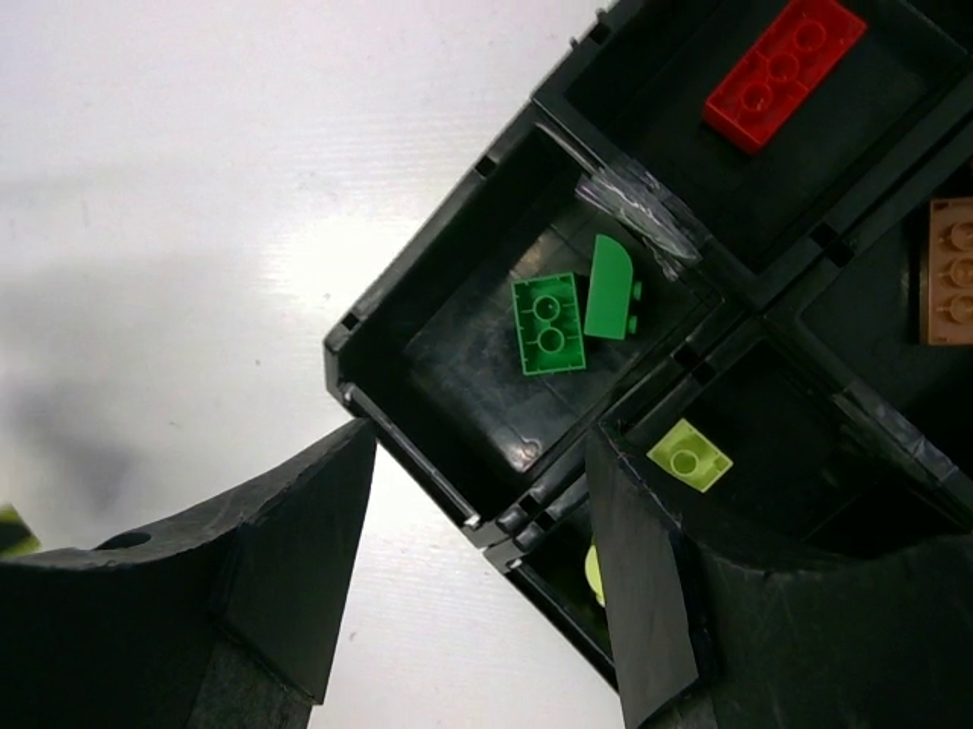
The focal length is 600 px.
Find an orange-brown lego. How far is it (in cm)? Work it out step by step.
Pixel: (947, 265)
Edges: (946, 199), (946, 345)
Apparent size = 345 - 199 = 146 px
Physical size: about 6.3 cm
Depth = focal length * physical size / apparent size = 600 * 6.3 / 146 = 25.9 cm
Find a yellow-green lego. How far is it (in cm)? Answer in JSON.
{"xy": [684, 454], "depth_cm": 28.5}
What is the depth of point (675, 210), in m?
0.215
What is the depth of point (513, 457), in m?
0.328
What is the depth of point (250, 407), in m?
0.367
